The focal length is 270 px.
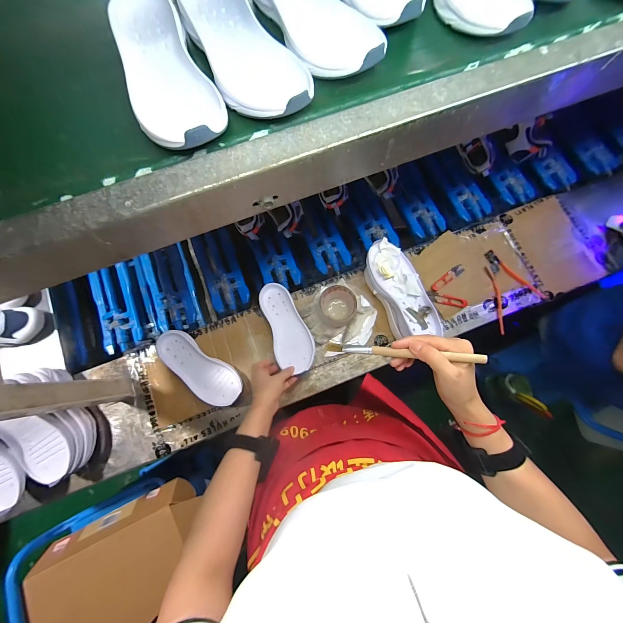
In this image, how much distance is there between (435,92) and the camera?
12.26 inches

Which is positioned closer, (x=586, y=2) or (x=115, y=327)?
(x=586, y=2)

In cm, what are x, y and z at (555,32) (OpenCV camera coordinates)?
(30.9, -35.3, 34.1)

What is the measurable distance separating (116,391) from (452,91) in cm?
73.6

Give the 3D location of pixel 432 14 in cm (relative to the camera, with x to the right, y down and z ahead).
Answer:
(15.4, -37.6, 34.2)

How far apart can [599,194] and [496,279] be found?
59.1cm

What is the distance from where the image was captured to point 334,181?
1.185 ft

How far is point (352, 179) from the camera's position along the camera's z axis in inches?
14.47

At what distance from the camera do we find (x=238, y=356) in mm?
617

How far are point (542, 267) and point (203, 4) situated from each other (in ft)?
2.682

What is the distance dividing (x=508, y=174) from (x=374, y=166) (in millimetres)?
659

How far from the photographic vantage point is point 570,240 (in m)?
0.686

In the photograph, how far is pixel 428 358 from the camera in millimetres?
318

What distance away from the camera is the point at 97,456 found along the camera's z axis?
58.2 centimetres

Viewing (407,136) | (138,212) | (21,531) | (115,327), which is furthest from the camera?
(21,531)

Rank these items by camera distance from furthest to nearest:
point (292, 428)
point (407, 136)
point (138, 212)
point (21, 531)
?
1. point (21, 531)
2. point (292, 428)
3. point (407, 136)
4. point (138, 212)

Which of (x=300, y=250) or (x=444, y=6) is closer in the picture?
(x=444, y=6)

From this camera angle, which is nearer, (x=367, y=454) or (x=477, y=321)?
(x=367, y=454)

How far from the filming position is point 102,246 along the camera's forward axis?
30.1 cm

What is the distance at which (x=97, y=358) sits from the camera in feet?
2.635

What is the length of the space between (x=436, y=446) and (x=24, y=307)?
91.1cm

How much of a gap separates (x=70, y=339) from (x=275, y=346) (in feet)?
1.688

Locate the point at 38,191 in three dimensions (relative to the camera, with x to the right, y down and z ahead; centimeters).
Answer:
(-28.2, -12.4, 27.8)
